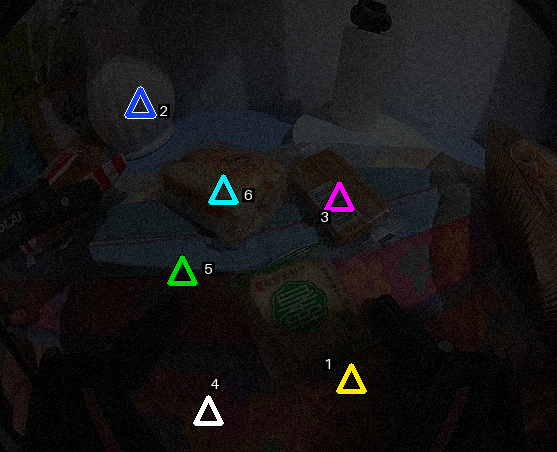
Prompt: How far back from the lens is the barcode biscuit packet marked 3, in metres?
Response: 0.123 meters

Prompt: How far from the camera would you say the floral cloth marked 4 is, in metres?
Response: 0.072 meters

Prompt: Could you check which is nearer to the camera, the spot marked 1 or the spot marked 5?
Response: the spot marked 1

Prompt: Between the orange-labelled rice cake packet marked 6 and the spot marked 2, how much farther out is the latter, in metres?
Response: 0.042 meters

